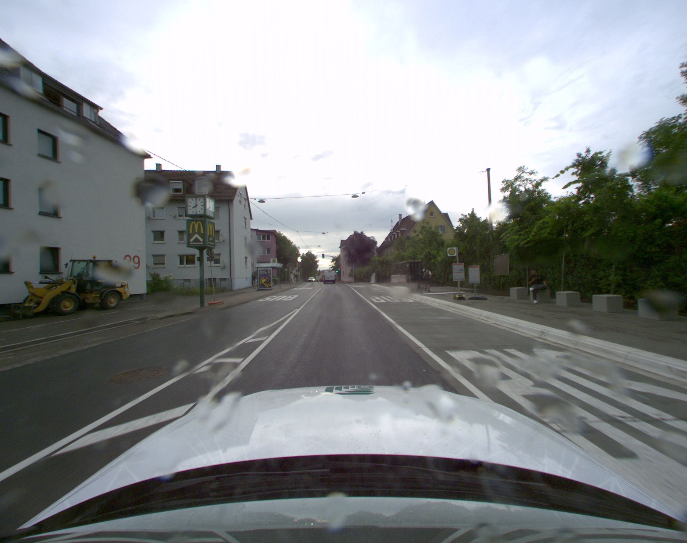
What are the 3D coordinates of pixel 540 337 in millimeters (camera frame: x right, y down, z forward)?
(4575, 1515, 6946)

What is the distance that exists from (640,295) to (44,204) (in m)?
25.2

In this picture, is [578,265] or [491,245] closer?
[578,265]

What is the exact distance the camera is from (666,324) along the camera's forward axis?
7005 mm

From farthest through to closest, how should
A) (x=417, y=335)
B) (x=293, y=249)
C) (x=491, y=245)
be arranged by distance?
1. (x=293, y=249)
2. (x=491, y=245)
3. (x=417, y=335)

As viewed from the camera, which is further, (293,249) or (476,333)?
(293,249)

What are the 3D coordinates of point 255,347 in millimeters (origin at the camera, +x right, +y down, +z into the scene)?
(-1963, 1677, 6701)

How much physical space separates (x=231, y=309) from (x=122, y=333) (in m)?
5.29

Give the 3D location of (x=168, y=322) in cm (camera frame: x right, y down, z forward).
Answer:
(-642, 186, 1102)

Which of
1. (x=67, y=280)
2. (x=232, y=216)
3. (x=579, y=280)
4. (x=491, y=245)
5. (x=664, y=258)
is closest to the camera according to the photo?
(x=664, y=258)

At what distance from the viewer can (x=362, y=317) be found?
10.4 meters

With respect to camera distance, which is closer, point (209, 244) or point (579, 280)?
point (579, 280)

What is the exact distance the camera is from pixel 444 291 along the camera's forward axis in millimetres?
19731

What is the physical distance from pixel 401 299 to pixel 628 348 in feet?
39.3

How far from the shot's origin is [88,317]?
43.6 feet

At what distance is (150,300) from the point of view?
2091 centimetres

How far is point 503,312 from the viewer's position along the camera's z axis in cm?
992

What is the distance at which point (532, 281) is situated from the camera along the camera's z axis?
1223cm

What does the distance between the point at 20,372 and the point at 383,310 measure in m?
10.3

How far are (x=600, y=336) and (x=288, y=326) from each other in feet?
24.8

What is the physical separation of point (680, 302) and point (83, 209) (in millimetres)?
25644

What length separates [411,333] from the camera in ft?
25.1

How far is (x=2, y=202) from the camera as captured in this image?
521 inches
